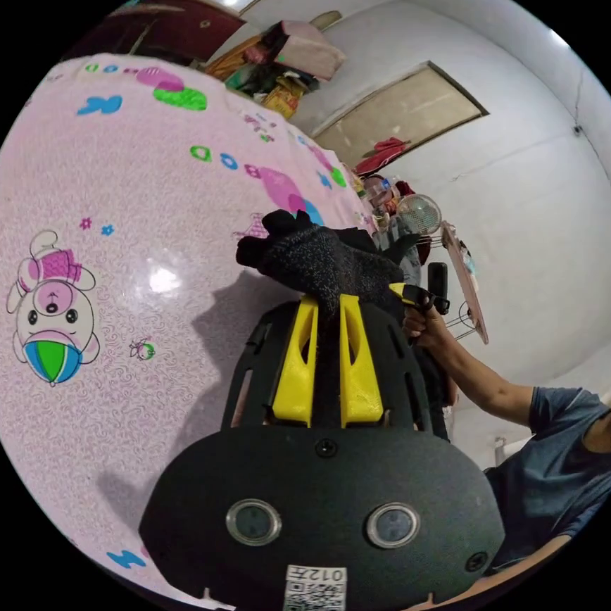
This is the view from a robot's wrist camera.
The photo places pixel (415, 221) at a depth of 879 mm.
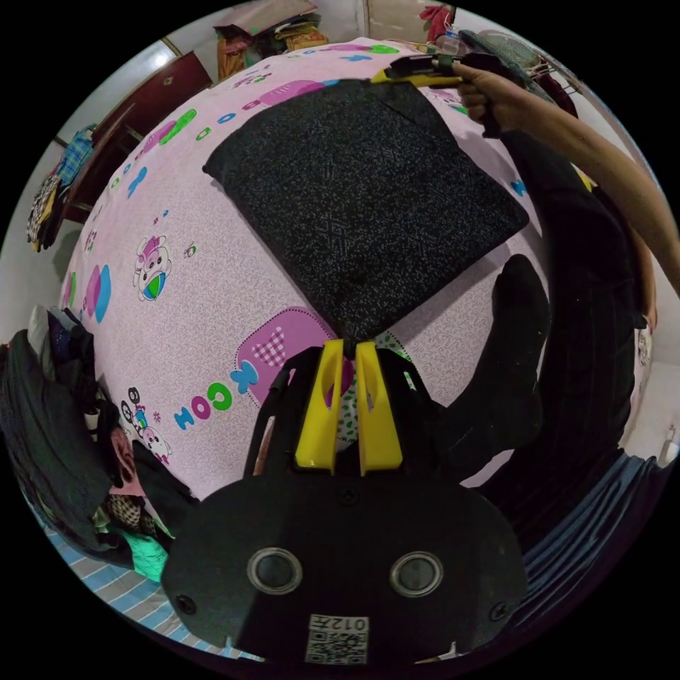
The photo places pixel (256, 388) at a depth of 251 mm.
